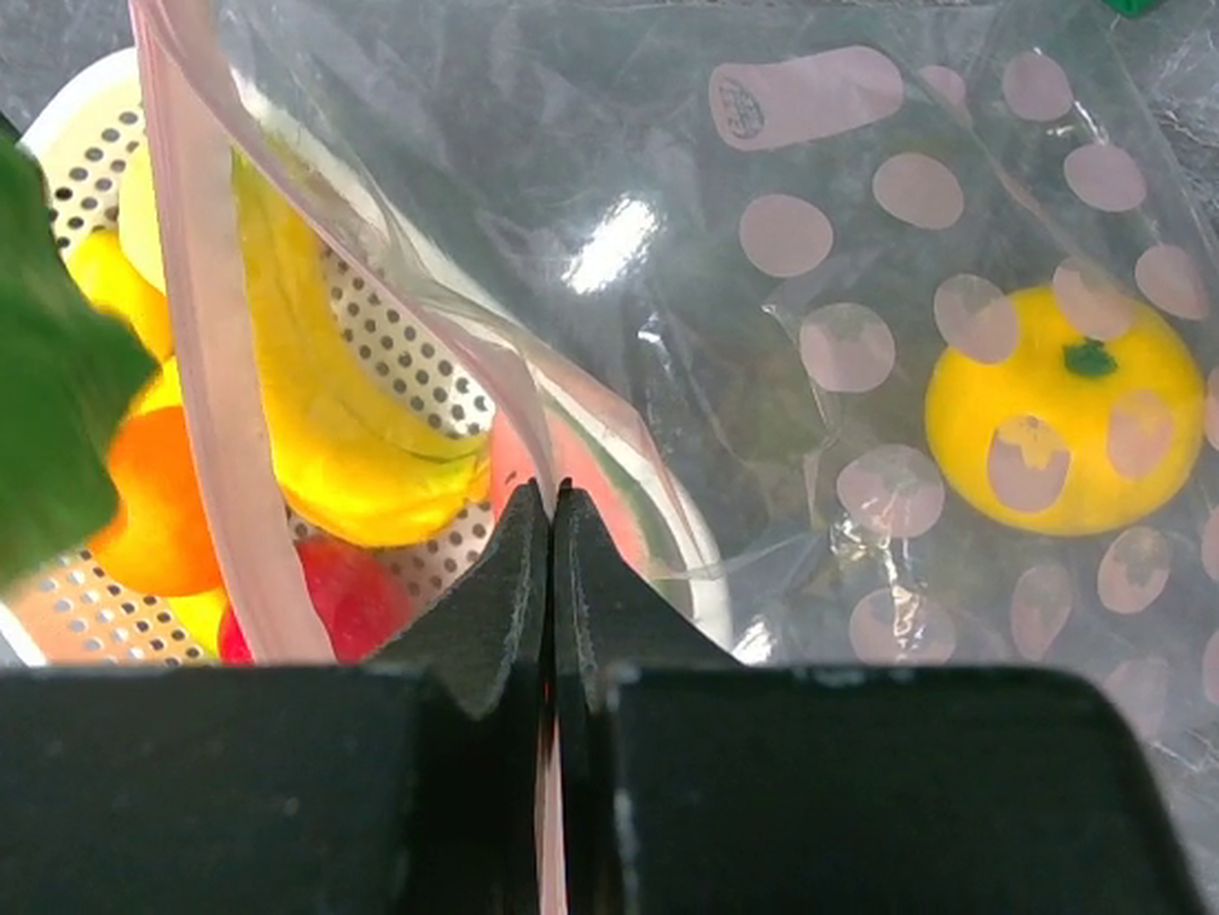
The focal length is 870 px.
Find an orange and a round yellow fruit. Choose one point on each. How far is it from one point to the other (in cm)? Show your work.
Orange: at (155, 549), depth: about 32.7 cm
Round yellow fruit: at (1096, 471), depth: about 31.5 cm
Gap in the image plane: about 35.3 cm
Depth gap = 32.7 - 31.5 = 1.2 cm
Distance = sqrt(gap in the image plane^2 + depth gap^2) = sqrt(35.3^2 + 1.2^2) = 35.3 cm
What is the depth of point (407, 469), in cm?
34.8
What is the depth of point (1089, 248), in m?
0.320
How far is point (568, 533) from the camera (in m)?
0.119
